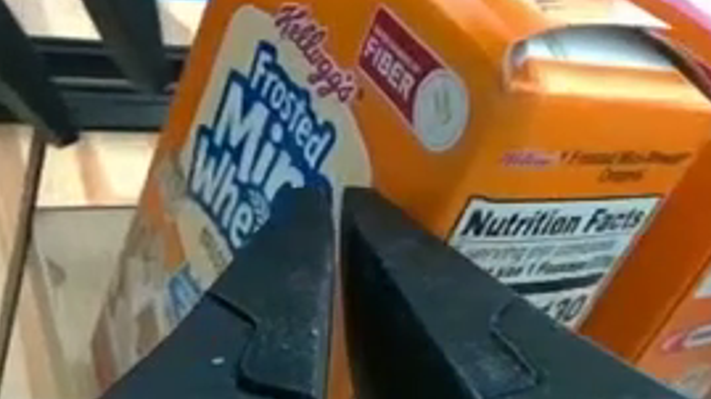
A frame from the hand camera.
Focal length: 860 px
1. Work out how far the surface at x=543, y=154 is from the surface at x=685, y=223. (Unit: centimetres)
5.7
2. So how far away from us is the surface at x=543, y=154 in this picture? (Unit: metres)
0.103
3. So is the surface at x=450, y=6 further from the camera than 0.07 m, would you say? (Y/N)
Y
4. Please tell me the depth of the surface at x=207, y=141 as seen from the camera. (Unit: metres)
0.149
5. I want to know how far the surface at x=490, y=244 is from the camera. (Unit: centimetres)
11.0
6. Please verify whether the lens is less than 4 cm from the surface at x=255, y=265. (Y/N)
N
